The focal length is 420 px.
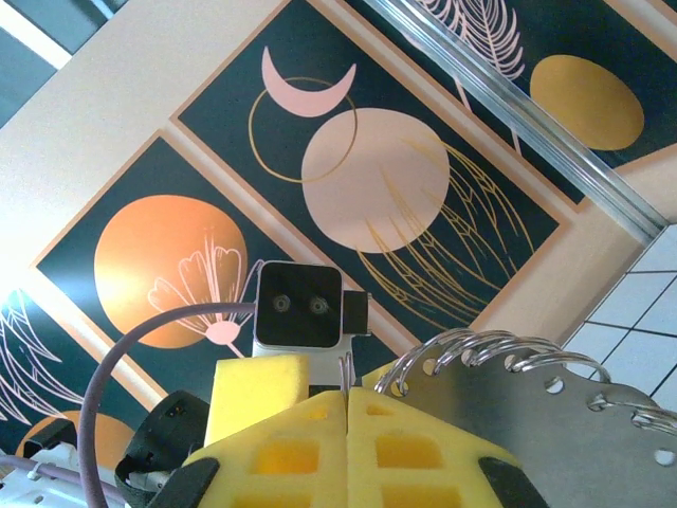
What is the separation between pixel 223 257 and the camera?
70.9 centimetres

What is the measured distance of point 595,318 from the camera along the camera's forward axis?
0.617 meters

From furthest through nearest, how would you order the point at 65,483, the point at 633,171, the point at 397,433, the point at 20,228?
the point at 20,228, the point at 633,171, the point at 65,483, the point at 397,433

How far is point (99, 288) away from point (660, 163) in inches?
35.14

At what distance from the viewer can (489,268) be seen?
703 mm

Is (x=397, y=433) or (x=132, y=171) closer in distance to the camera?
(x=397, y=433)

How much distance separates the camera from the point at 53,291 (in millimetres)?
704

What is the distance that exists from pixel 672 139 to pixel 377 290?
45.8cm

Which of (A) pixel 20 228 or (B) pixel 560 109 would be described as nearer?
(B) pixel 560 109

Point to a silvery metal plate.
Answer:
(561, 445)

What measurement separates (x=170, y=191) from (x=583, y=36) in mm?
647

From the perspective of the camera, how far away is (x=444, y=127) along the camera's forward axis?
2.355 ft

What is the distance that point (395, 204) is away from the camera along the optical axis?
71.3 cm

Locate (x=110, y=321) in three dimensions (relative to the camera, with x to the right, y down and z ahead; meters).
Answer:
(-0.386, 0.106, 0.703)

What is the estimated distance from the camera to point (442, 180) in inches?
28.09

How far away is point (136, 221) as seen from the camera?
71.1cm

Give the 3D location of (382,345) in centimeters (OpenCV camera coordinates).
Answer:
(7.4, 14.5, 69.6)

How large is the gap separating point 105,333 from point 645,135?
34.69 inches
